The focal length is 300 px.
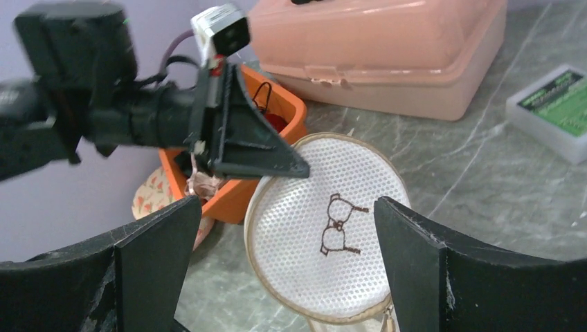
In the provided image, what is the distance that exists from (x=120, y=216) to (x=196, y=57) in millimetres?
493

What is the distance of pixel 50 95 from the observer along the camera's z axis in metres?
0.233

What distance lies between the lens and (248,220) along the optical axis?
0.853 ft

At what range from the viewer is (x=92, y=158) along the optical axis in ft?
2.300

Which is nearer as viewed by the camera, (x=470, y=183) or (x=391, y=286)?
(x=391, y=286)

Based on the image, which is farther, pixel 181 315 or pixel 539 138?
pixel 181 315

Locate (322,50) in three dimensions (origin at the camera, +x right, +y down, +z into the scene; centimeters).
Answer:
(3.8, -18.4, 48.1)

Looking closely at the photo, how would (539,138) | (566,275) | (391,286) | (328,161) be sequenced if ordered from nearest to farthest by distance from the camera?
(566,275) < (391,286) < (328,161) < (539,138)

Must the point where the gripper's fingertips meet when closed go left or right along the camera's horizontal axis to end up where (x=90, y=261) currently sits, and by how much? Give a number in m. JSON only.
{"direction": "left", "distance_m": 0.044}

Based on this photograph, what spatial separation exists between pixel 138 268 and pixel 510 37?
63.0cm

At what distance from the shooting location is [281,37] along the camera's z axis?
1.712ft

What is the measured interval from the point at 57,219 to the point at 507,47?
3.122ft

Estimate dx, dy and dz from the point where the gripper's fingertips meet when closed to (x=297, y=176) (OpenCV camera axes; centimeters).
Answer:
(0.5, -0.9, 12.0)

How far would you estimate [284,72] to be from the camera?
23.08 inches

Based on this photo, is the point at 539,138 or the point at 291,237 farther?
the point at 539,138

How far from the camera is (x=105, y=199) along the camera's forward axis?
0.728 metres

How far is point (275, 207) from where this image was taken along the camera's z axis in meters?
0.266

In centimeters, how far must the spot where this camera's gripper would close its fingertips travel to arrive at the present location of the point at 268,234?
12.0

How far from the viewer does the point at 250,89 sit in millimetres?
695

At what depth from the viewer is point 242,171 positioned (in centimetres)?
25.7

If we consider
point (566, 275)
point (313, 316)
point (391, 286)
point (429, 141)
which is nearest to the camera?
point (566, 275)

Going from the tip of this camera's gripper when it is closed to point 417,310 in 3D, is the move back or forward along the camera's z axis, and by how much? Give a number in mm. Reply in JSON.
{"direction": "back", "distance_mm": 53}

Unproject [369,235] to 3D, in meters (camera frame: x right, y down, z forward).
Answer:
(0.064, 0.064, 0.270)

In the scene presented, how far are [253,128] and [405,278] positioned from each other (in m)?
0.199

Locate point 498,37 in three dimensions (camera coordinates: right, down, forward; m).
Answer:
(0.309, -0.198, 0.460)

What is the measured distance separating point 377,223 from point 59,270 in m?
0.119
